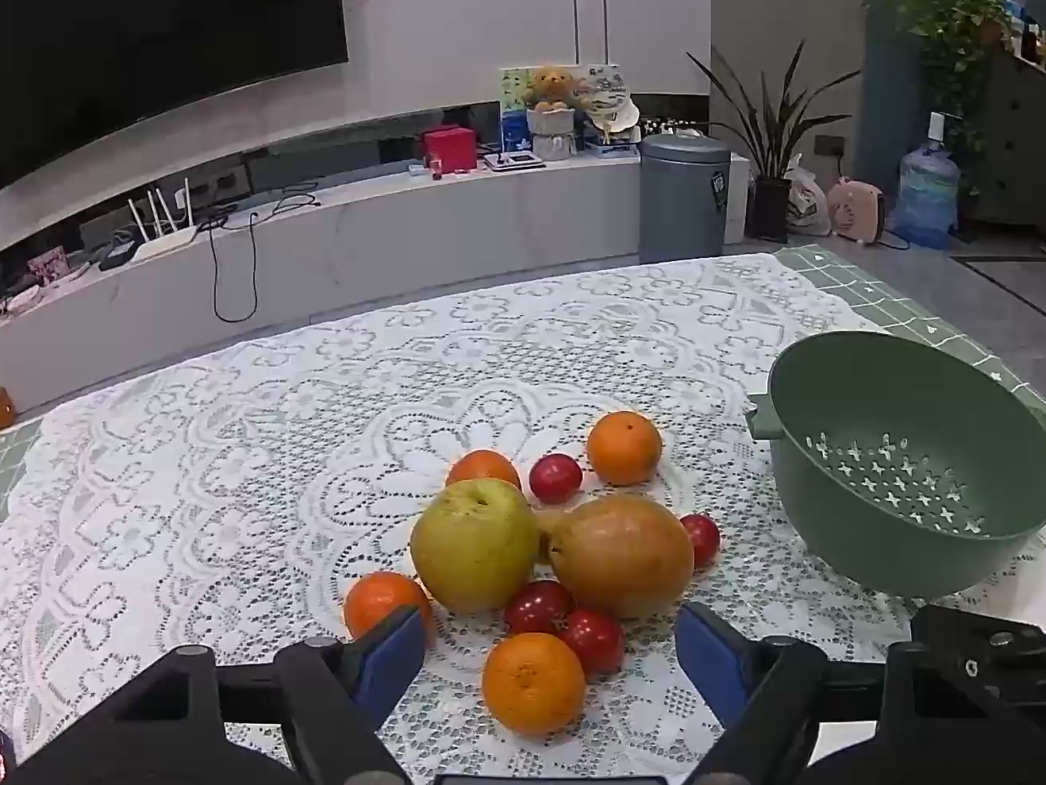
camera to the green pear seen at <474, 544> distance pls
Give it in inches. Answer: 10.5 in.
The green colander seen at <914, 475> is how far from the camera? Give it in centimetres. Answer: 37.0 cm.
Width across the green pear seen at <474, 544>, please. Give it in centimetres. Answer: 6.5 cm.
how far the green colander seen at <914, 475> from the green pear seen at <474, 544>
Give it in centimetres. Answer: 31.6 cm.
